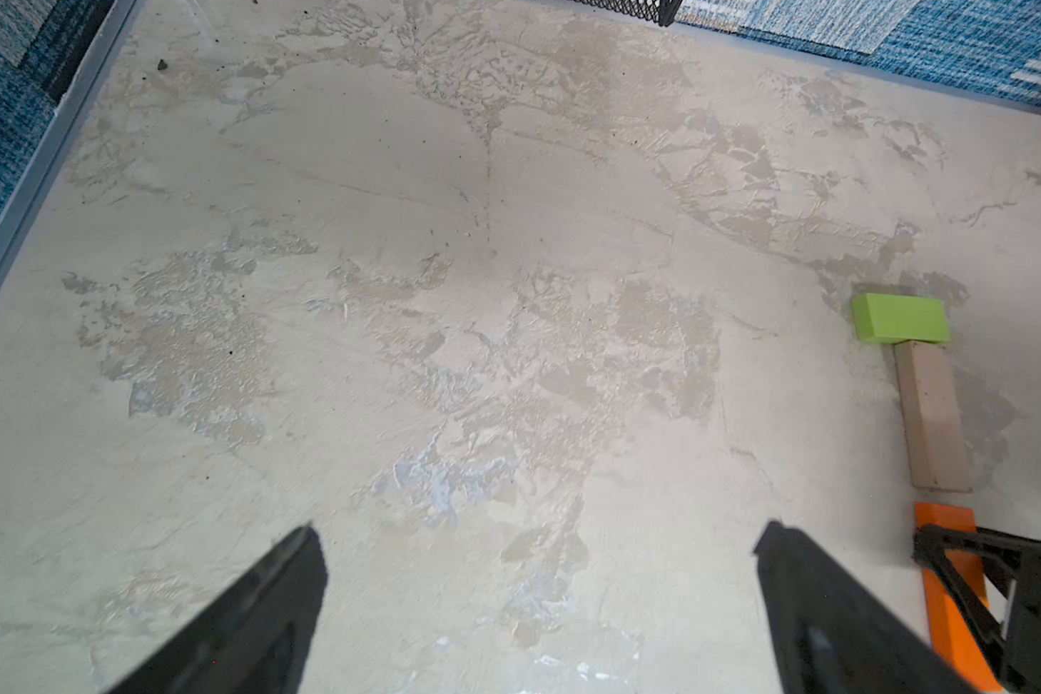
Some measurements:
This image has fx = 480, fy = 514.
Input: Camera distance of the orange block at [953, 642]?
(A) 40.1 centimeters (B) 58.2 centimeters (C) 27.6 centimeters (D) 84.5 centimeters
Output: (C)
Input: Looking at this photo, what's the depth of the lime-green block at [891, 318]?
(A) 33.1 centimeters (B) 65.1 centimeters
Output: (A)
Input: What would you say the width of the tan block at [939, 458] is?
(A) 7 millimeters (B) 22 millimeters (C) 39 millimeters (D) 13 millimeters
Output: (C)
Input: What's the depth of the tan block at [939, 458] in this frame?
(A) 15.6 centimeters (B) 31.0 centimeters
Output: (B)
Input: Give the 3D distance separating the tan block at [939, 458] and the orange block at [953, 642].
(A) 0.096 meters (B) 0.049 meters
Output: (A)
